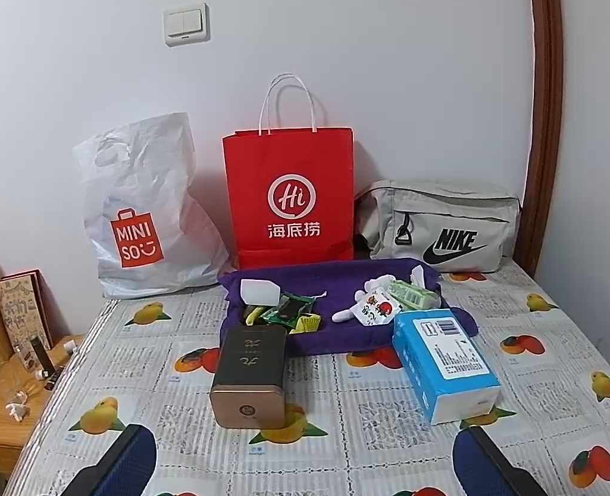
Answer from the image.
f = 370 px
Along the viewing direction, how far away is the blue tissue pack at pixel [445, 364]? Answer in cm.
roughly 39.0 cm
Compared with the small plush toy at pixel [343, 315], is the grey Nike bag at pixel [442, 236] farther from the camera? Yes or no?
yes
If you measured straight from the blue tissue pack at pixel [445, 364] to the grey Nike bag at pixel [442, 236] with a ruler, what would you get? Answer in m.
roughly 0.354 m
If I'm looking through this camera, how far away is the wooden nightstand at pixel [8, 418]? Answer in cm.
roughly 54.6 cm
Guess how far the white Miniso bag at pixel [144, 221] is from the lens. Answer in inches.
roughly 22.4 in
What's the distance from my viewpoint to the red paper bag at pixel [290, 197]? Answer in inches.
roughly 26.2 in
